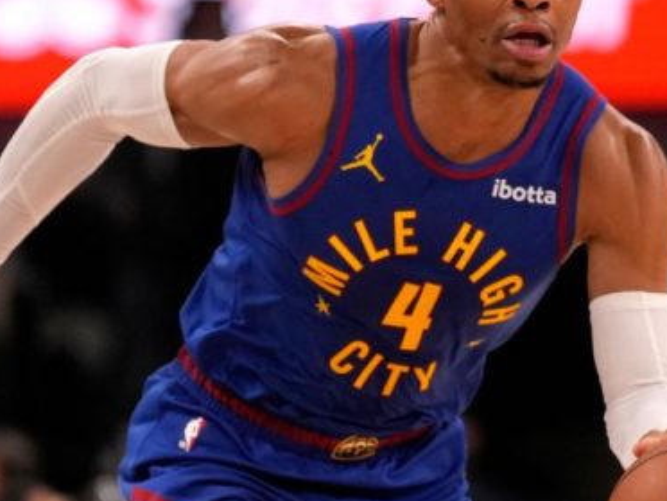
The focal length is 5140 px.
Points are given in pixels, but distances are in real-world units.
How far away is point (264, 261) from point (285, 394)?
0.27 m

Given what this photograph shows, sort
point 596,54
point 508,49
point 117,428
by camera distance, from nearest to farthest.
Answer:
1. point 508,49
2. point 117,428
3. point 596,54

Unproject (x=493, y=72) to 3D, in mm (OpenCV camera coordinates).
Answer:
(313, -346, 10002)

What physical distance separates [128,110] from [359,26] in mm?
506

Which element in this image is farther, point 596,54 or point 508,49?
point 596,54

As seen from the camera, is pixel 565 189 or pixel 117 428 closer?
pixel 565 189

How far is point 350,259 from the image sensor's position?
33.3 ft

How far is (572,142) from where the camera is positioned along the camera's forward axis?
33.9 feet

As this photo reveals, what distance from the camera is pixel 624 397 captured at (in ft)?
33.7

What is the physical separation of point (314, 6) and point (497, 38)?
58.7 feet

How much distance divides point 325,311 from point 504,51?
2.24 feet

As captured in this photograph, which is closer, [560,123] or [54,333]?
[560,123]

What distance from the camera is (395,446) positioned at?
35.0 feet

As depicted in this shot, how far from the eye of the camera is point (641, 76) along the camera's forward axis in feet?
93.6

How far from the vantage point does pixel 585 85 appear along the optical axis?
10592 millimetres

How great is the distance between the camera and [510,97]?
1023 centimetres

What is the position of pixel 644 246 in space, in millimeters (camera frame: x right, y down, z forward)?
(623, -7, 10280)

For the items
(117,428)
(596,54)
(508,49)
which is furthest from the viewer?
(596,54)

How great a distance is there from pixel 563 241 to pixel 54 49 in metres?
17.2

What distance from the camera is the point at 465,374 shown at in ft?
35.0

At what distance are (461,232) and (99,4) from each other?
57.4 ft

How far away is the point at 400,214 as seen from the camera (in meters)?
10.1

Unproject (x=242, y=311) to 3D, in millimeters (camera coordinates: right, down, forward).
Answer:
(-184, 124, 10420)
